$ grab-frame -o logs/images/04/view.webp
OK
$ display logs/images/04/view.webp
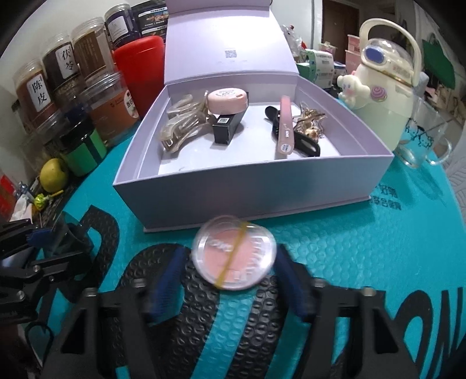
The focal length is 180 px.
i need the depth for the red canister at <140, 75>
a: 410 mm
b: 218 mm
b: 218 mm
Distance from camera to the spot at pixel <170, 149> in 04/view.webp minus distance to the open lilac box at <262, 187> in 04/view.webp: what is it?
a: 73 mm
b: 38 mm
a: 73 mm
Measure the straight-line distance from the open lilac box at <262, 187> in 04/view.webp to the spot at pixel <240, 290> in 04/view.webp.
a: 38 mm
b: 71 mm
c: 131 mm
b: 71 mm
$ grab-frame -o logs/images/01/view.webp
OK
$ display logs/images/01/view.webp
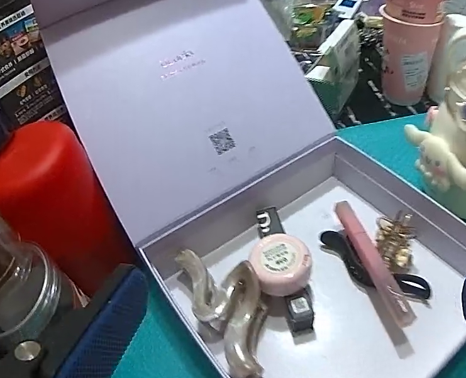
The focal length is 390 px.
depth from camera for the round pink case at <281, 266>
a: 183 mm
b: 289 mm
b: 289 mm
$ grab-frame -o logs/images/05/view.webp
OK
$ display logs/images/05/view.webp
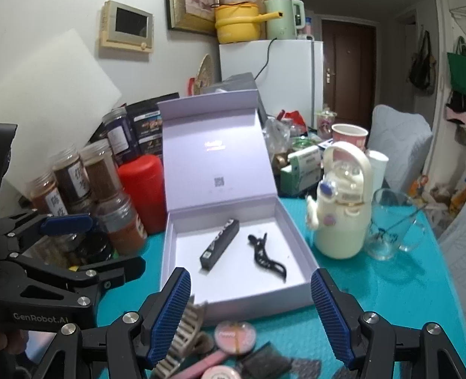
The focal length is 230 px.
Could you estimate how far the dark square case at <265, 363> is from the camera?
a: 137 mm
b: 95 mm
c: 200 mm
c: 200 mm
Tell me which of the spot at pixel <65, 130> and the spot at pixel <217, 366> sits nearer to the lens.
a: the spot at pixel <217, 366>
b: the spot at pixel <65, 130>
a: the spot at pixel <217, 366>
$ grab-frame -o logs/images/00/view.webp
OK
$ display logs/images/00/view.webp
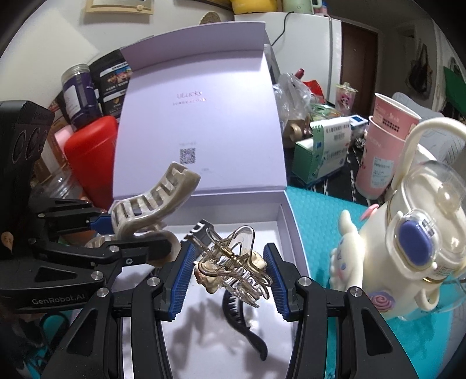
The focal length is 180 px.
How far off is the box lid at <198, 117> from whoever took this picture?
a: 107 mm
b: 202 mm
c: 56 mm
b: 202 mm
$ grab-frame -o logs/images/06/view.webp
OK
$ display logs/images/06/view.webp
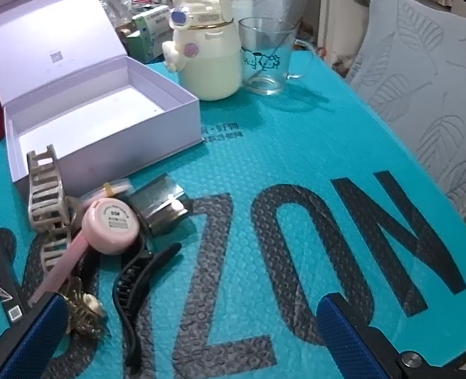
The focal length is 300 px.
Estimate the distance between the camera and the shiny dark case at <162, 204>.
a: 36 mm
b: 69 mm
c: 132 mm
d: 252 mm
d: 252 mm
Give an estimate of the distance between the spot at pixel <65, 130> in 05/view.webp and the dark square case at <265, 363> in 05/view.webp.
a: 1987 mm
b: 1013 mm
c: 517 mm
c: 517 mm
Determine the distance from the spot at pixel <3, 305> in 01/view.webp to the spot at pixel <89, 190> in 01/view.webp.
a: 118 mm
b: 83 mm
a: 118 mm
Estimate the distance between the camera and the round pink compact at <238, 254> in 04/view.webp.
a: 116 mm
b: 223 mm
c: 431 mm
a: 116 mm
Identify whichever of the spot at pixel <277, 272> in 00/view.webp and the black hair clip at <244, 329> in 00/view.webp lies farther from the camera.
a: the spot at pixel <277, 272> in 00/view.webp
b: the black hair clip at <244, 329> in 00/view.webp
b: the black hair clip at <244, 329> in 00/view.webp
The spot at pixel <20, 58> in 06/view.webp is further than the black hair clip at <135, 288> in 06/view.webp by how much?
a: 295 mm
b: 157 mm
b: 157 mm
